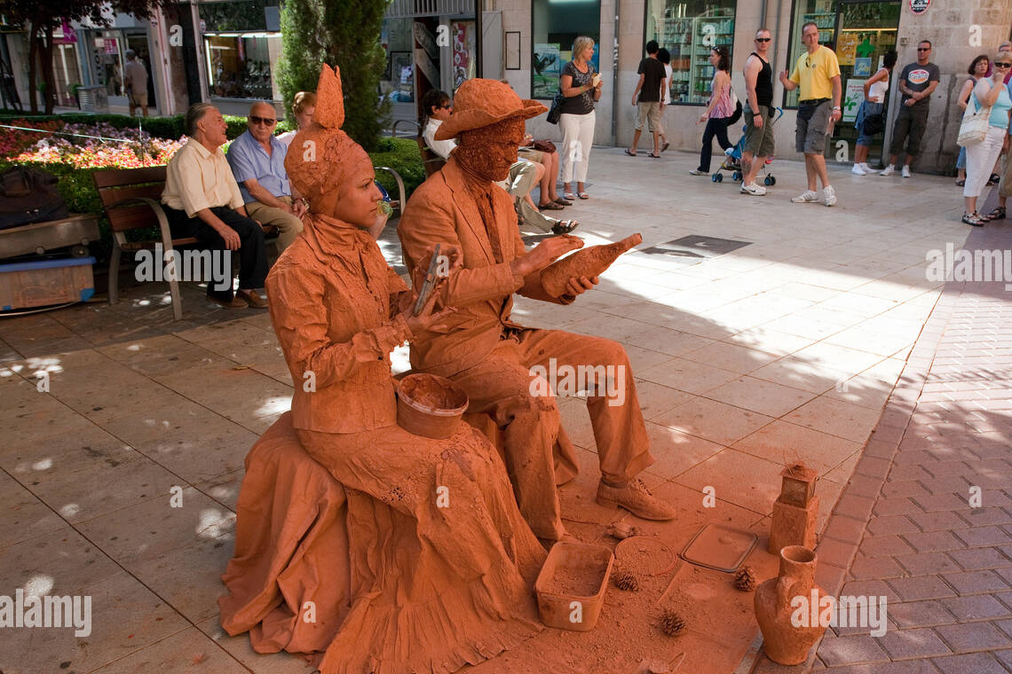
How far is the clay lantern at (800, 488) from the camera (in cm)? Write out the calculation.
Opposite edges: (801, 463), (795, 506)
True size ≈ 19.6 cm
Apparent size = √((801 - 795)² + (506 - 463)²) = 43 px
Focal length ≈ 870 px
Depth = focal length · true size / apparent size = 870 · 19.6 / 43 = 396.6 cm
